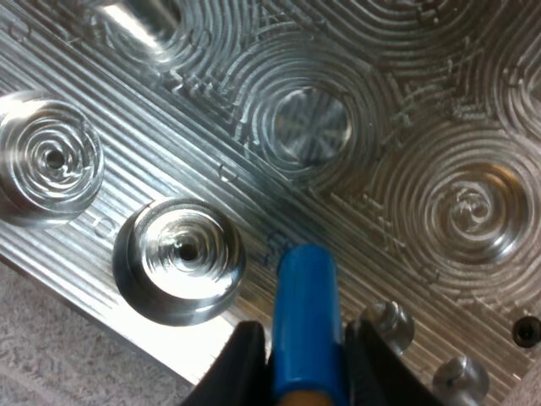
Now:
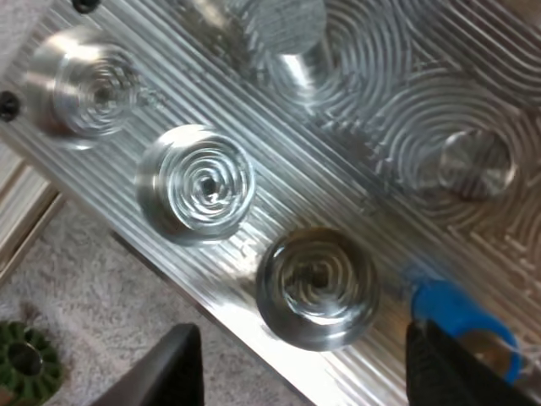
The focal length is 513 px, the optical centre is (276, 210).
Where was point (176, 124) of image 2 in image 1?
[4, 92]
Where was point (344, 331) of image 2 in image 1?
[215, 303]
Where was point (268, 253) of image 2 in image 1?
[125, 228]
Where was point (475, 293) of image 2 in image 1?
[337, 253]
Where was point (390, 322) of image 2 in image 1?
[258, 289]
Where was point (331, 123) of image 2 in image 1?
[181, 84]
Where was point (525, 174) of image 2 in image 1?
[378, 132]
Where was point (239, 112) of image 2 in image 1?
[75, 75]
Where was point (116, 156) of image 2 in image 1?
out of view
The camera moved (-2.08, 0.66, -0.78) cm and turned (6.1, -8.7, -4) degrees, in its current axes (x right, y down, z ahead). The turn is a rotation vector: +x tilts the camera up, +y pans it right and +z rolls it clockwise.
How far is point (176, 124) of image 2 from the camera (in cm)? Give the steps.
Match in image 1: (4, 92)
Lens distortion: small
Without the rotation = (4, 92) rotated by (-6.1, 8.7, 4) degrees = (107, 139)
Shift in x = 107 - 176 = -69 px
Pixels from centre = 107 - 276 = -169 px
Depth = (focal length * move right - pixels from centre * move ahead) / shift = (513 * (-2.08) - (-169) * (-0.78)) / (-69) = (-1067.04 - 131.82) / (-69) = -1198.86 / (-69) = 17.4 cm
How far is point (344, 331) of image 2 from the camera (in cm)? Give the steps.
Match in image 1: (215, 303)
Lens distortion: small
Without the rotation = (215, 303) rotated by (-6.1, 8.7, 4) degrees = (284, 358)
Shift in x = 284 - 344 = -60 px
Pixels from centre = 284 - 276 = 8 px
Depth = (focal length * move right - pixels from centre * move ahead) / shift = (513 * (-2.08) - 8 * (-0.78)) / (-60) = (-1067.04 - (-6.24)) / (-60) = -1060.8 / (-60) = 17.7 cm
